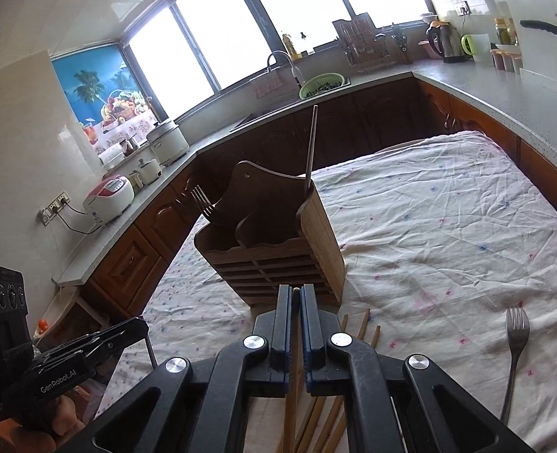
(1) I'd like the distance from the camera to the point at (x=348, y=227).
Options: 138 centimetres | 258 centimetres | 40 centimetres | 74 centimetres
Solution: 40 centimetres
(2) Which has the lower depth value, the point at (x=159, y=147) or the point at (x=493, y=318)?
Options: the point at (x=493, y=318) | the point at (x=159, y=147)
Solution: the point at (x=493, y=318)
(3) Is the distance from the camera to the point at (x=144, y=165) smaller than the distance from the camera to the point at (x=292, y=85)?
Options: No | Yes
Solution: Yes
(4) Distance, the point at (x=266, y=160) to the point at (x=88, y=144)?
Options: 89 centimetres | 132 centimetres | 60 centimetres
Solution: 132 centimetres
